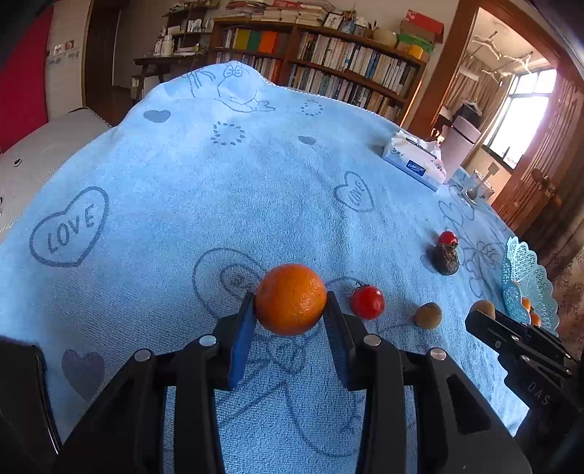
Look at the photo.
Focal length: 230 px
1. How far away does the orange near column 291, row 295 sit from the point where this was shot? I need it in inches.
3.9 inches
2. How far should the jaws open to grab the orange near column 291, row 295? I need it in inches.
1.3 inches
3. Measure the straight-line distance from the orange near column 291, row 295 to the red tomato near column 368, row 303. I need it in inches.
3.2 inches
